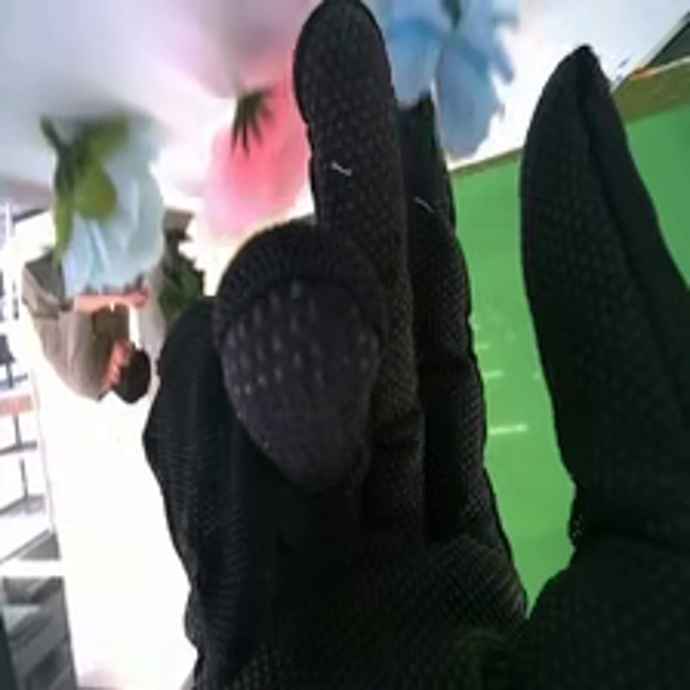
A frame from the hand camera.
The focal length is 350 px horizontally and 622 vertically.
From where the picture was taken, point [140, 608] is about 2.73 m away.
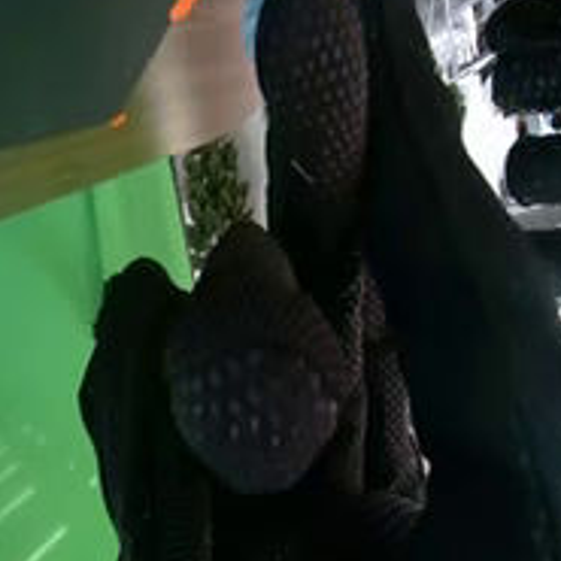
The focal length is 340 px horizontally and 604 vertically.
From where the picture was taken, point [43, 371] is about 0.98 m away.
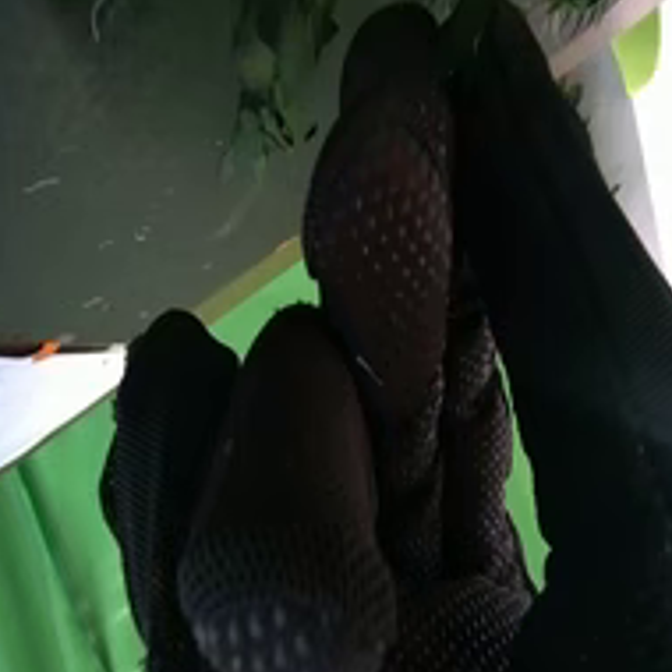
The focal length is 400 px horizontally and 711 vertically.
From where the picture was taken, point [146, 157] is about 0.12 m away.
